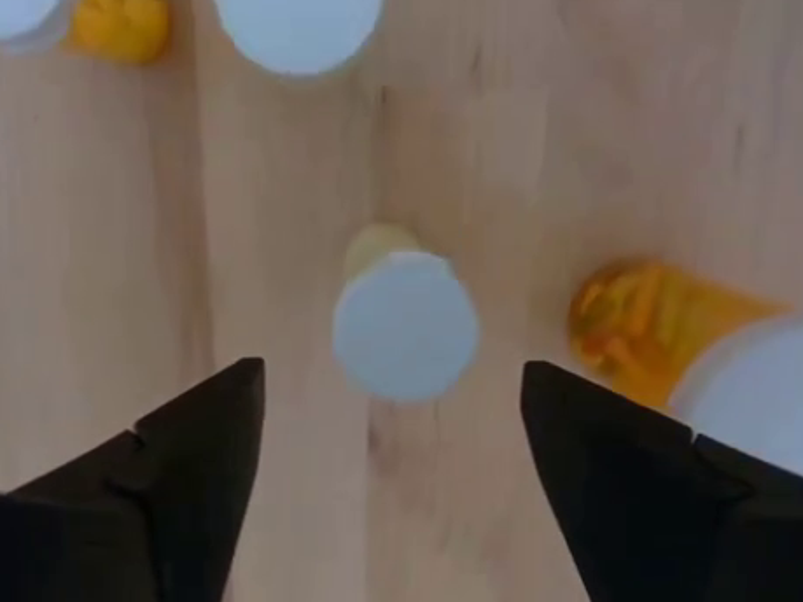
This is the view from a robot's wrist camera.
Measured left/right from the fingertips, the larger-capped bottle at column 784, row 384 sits 2.6 in right.
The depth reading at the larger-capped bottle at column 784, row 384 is 3.9 in.
